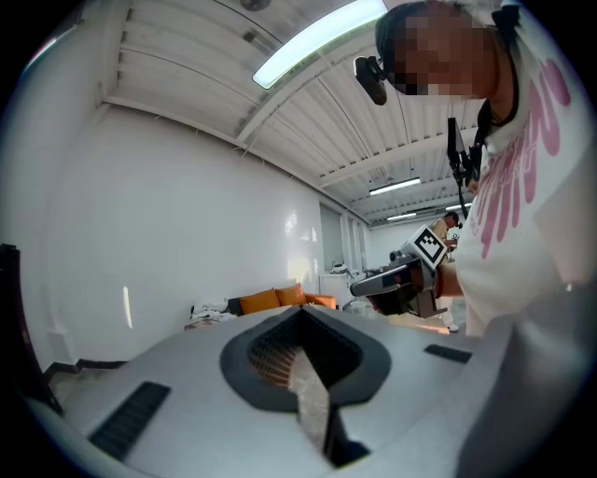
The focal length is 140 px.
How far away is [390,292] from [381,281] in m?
0.040

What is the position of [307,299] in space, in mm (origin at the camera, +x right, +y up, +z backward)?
(98, -902, -1956)

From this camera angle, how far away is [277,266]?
78.54 inches

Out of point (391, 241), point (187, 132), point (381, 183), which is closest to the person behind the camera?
point (187, 132)

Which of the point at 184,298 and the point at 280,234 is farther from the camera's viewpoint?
the point at 280,234

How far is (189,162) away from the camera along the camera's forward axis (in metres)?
1.260

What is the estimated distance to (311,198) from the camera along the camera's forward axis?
9.712ft

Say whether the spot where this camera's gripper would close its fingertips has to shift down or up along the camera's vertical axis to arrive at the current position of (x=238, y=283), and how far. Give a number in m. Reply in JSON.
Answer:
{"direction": "down", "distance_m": 0.481}

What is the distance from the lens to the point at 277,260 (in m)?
2.013

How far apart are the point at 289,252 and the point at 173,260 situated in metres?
1.560

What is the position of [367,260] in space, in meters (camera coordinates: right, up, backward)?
(2.435, -0.824, -4.851)

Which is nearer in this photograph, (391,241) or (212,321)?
(212,321)

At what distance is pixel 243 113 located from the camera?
134.7cm

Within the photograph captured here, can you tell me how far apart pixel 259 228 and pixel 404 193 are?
4.108m

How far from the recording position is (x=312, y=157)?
2.290m

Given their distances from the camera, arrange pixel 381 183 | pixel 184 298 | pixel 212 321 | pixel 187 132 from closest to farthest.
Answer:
pixel 212 321 < pixel 184 298 < pixel 187 132 < pixel 381 183

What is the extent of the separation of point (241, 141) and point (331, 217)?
287.3 cm

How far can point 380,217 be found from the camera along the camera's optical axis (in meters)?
4.813

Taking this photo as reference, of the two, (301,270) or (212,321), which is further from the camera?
(301,270)

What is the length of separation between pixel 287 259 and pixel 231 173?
148.1cm

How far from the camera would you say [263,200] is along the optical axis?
200.6cm

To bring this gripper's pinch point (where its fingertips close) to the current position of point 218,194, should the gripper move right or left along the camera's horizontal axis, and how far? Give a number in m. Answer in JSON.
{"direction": "left", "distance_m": 0.988}

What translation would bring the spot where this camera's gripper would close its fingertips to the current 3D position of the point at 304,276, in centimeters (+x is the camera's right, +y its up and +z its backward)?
(5.9, -62.7, -227.1)

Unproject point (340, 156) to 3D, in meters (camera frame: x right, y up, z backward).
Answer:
(0.720, 1.455, -2.265)

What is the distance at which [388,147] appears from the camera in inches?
76.34

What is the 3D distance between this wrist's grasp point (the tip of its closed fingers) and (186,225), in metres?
1.607

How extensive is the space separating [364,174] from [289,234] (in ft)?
6.932
